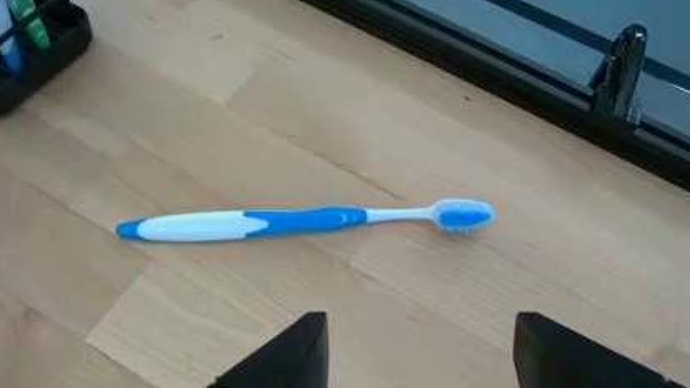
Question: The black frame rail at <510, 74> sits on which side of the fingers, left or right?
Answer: right

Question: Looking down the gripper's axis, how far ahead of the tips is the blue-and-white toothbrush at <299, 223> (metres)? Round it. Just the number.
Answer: 0.15

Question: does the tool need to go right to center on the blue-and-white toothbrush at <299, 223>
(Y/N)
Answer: N

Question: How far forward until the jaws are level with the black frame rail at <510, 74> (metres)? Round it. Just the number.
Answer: 0.24

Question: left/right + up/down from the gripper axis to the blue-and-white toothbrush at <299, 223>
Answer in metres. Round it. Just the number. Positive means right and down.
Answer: [-0.05, 0.03]

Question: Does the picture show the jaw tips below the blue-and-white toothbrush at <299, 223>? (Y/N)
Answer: Y

